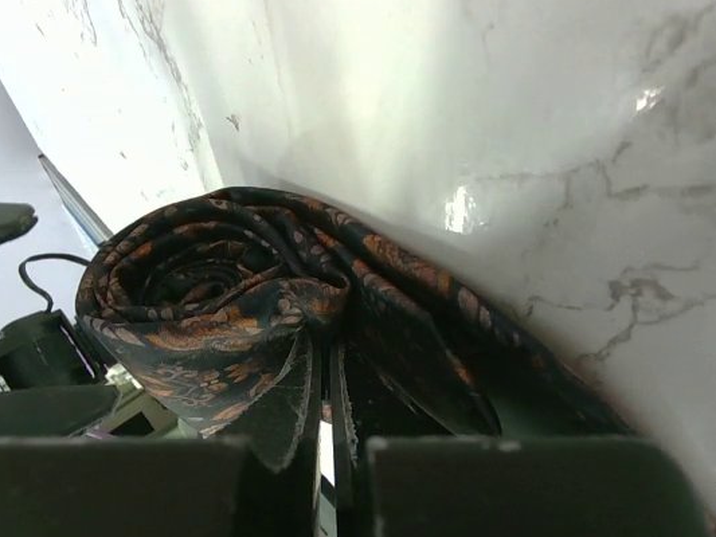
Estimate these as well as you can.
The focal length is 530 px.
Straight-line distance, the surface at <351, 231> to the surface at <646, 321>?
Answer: Just about 6.5 cm.
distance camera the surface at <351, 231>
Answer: Depth: 12.1 cm.
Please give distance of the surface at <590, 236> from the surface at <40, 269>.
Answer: I'd say 84.5 cm.
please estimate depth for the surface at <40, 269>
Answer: It's roughly 75.4 cm from the lens.
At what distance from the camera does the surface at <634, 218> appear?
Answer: Around 6.8 cm.
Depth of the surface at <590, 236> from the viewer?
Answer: The surface at <590, 236> sits about 7.5 cm away.
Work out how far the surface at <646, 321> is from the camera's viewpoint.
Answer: Depth: 7.5 cm.
